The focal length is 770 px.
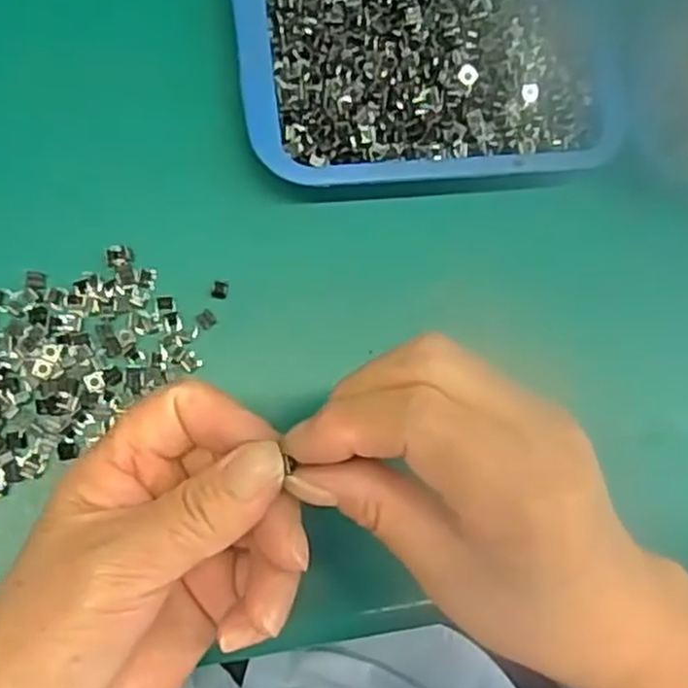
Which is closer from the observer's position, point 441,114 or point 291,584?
point 291,584

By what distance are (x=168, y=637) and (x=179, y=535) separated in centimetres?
5.1

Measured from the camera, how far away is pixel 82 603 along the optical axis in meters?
0.200

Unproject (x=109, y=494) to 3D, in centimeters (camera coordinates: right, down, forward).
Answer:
(-7.0, 4.5, 22.5)

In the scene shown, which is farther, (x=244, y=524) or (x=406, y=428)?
(x=244, y=524)

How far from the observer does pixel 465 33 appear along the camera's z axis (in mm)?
316

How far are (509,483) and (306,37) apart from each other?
20.5 cm

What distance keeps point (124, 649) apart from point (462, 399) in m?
0.116

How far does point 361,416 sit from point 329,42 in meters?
0.177

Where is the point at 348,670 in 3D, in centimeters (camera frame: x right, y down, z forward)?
(0.2, 18.4, 42.3)

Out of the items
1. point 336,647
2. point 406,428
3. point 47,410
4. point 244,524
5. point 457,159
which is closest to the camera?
point 406,428

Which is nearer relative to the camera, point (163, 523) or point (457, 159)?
point (163, 523)

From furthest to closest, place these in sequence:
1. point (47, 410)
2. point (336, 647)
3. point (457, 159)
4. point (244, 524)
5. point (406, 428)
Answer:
point (336, 647) → point (457, 159) → point (47, 410) → point (244, 524) → point (406, 428)

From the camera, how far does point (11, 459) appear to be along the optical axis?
0.922ft

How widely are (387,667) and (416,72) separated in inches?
12.59

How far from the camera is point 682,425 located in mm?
331

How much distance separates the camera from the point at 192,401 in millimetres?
230

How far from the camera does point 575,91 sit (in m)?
0.327

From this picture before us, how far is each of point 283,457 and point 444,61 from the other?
0.180 metres

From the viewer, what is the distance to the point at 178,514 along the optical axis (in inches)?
8.32

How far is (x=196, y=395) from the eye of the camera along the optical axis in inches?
9.11

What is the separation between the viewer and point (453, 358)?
20.5 cm

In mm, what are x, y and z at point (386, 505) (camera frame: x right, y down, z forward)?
(12, 46, 214)
